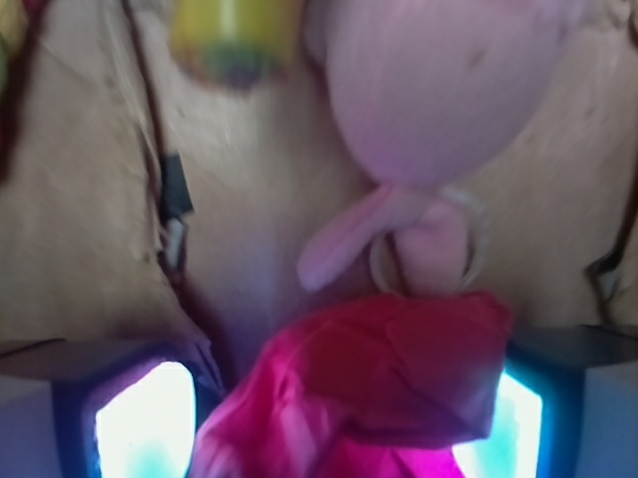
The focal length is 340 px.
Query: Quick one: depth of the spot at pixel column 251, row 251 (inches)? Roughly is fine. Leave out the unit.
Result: 3
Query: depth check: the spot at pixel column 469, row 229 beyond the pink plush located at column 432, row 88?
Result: yes
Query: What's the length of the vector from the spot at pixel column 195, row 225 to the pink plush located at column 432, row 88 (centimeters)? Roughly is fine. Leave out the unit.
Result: 6
